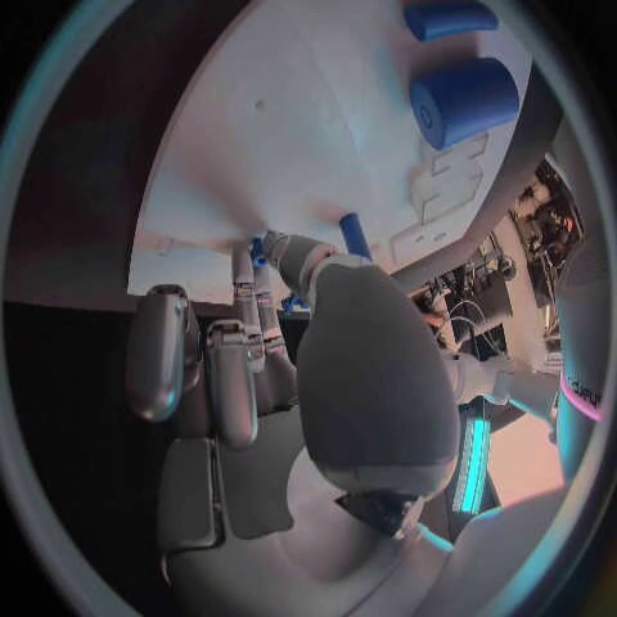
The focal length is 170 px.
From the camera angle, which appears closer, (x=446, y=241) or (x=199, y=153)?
(x=199, y=153)

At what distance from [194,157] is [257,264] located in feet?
0.246

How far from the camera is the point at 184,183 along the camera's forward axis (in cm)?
7.2

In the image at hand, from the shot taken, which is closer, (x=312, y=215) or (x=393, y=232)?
(x=312, y=215)

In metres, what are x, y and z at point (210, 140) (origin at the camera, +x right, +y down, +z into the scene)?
(-0.045, -0.064, 0.060)

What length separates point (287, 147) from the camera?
0.076 m

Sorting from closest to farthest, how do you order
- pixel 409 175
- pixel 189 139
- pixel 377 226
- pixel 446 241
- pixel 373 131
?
pixel 189 139, pixel 373 131, pixel 409 175, pixel 377 226, pixel 446 241

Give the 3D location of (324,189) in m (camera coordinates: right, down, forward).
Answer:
(0.014, -0.066, 0.109)

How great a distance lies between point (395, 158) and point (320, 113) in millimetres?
63

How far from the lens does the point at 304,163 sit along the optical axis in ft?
0.287

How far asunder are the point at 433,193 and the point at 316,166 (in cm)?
10.2

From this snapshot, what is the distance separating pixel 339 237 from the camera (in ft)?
0.546

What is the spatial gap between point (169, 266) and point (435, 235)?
33.2cm

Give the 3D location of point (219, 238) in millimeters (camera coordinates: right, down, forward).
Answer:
(-66, -43, 120)

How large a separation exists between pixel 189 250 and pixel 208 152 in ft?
0.246

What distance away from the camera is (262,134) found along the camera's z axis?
0.218 feet

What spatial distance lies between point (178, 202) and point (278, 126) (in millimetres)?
68

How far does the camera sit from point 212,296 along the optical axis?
202 millimetres

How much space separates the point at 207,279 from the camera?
167mm

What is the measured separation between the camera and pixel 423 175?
0.105m

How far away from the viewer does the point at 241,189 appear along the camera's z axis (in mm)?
90

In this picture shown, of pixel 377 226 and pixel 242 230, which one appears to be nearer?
pixel 242 230

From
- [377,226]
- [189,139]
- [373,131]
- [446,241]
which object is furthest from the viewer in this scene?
[446,241]
